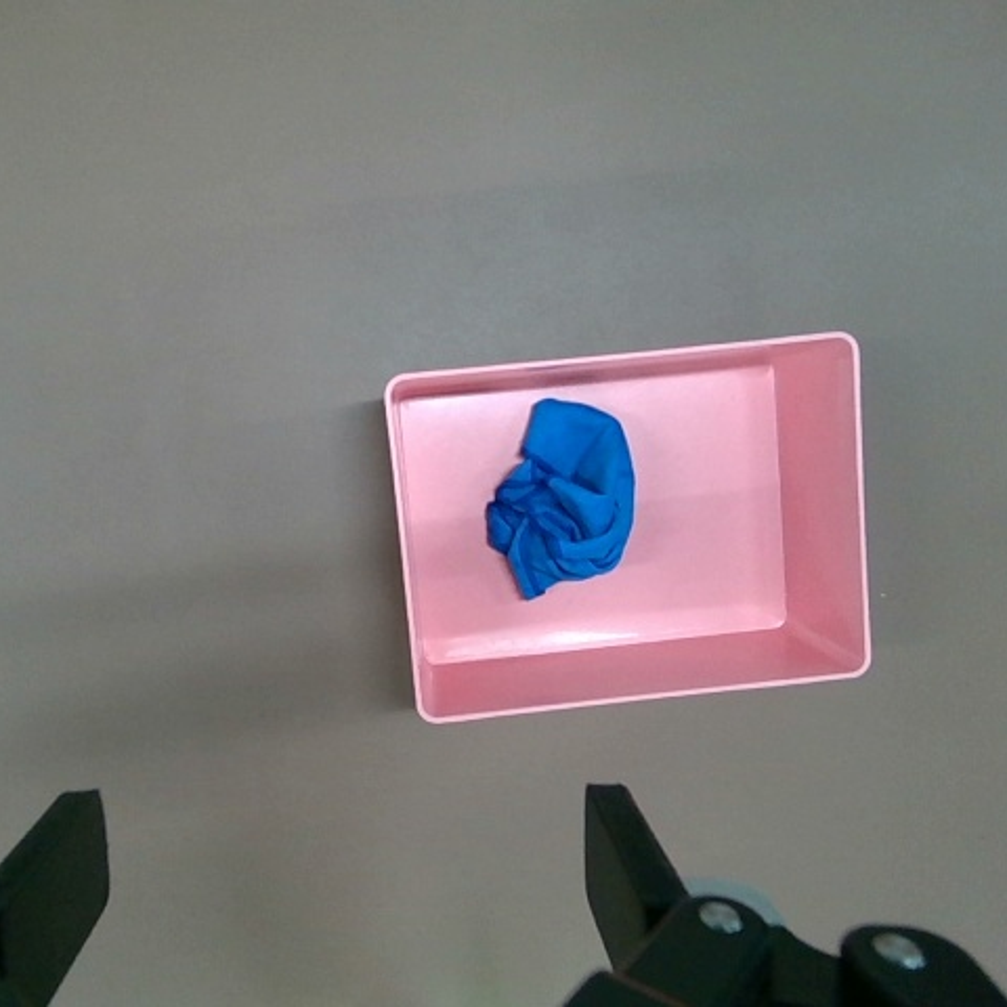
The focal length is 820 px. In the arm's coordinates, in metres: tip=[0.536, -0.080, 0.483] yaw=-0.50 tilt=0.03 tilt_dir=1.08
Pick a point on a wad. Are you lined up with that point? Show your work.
Wad: pixel (569, 496)
Going straight down, the gripper lands at: (380, 529)
Gap right in the picture ≈ 0.137 m
Gap up in the picture ≈ 0.028 m
Picture right, in the arm's axes = (cos(yaw), sin(yaw)) = (cos(-0.50), sin(-0.50)) = (0.878, -0.479)
Picture up, in the arm's axes = (-sin(yaw), cos(yaw)) = (0.479, 0.878)
Move = gap right × picture right + gap up × picture up = 0.137 × (0.878, -0.479) + 0.028 × (0.479, 0.878) = (0.134, -0.041) m
New position = tip + move = (0.536, -0.080) + (0.134, -0.041) = (0.670, -0.121) m
Distance to move = √(0.134² + (-0.041)²) = 0.140 m
Lined up (within 0.02 m)? 0.140 ≥ 0.02, so no
